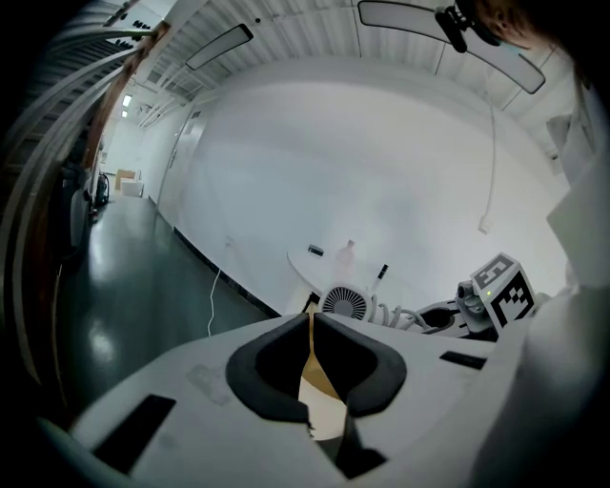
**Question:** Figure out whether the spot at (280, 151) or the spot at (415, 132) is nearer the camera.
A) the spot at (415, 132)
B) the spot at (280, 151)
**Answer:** A

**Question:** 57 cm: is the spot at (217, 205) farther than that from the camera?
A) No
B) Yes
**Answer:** B

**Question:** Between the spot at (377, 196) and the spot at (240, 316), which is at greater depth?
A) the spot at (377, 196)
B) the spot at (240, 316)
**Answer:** B

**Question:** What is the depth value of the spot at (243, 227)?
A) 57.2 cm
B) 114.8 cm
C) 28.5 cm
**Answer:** B

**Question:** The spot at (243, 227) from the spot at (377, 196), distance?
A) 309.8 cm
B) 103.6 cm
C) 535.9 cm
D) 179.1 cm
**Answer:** B

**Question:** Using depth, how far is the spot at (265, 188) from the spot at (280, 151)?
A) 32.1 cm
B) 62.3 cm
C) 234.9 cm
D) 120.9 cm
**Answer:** A

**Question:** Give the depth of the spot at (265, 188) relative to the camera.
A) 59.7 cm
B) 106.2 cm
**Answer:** B

